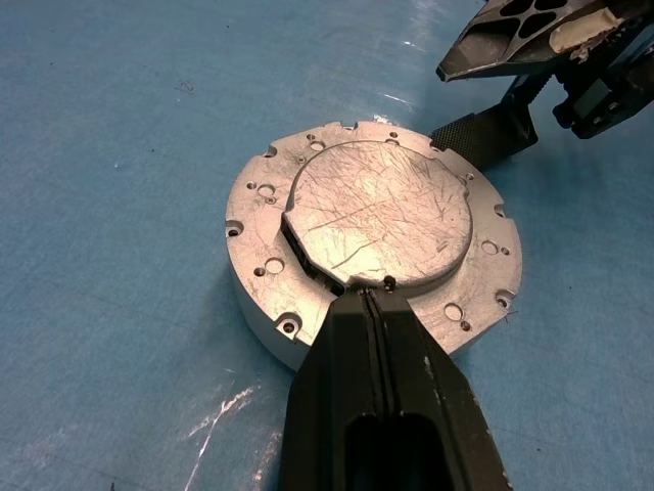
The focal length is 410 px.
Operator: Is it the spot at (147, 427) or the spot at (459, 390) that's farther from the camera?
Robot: Between the spot at (147, 427) and the spot at (459, 390), the object deeper in the scene is the spot at (147, 427).
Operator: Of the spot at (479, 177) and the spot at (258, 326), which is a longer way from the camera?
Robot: When the spot at (479, 177) and the spot at (258, 326) are compared by camera distance, the farther is the spot at (479, 177).
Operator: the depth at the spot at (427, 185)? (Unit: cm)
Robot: From where the picture was taken, the spot at (427, 185) is about 12.3 centimeters away.
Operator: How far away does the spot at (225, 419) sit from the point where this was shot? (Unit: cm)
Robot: From the viewpoint of this photo, the spot at (225, 419) is 12.1 centimeters away.
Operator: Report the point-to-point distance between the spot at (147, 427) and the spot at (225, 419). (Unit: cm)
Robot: Taking depth into account, the spot at (147, 427) and the spot at (225, 419) are 2.2 centimeters apart.
